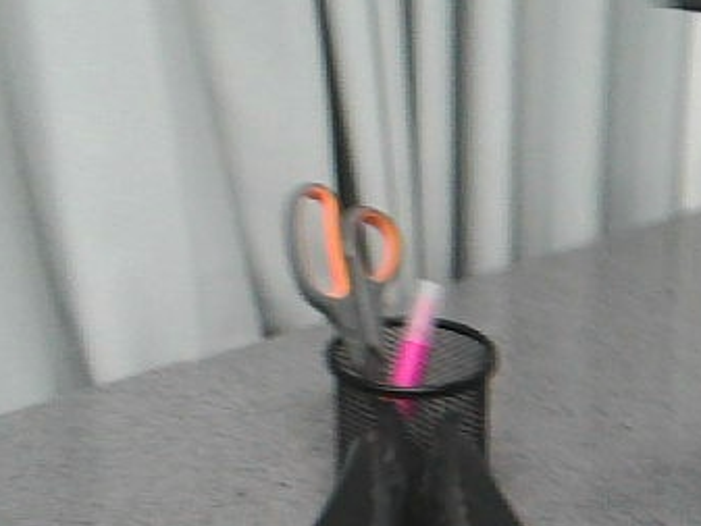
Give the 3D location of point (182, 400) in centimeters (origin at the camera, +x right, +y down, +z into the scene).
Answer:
(-10.9, 8.9, 68.1)

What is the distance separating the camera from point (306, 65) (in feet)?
2.490

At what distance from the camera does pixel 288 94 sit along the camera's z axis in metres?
0.761

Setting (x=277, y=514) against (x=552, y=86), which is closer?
(x=277, y=514)

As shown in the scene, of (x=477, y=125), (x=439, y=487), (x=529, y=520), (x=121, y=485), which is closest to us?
(x=439, y=487)

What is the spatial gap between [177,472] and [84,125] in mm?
222

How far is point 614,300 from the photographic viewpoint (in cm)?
81.9

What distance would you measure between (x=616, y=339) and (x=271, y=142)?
11.64 inches

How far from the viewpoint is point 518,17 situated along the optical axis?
2.864ft

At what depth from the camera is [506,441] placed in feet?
2.048

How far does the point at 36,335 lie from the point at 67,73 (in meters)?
0.169

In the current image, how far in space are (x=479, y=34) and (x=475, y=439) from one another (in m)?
0.434

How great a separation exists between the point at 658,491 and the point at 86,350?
0.382 m

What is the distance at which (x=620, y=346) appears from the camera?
2.423 ft

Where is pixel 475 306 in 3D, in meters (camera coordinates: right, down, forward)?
(0.099, 0.035, 0.813)

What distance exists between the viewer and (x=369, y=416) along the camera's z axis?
50.1 centimetres

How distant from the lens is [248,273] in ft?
2.499

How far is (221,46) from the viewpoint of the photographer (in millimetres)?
727

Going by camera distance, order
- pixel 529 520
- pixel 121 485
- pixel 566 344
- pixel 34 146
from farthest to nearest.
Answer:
1. pixel 566 344
2. pixel 34 146
3. pixel 121 485
4. pixel 529 520

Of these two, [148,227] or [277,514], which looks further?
[148,227]

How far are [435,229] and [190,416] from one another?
11.94 inches

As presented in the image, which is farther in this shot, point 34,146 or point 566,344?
point 566,344

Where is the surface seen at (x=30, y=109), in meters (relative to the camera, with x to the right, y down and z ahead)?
(-0.197, -0.095, 0.646)
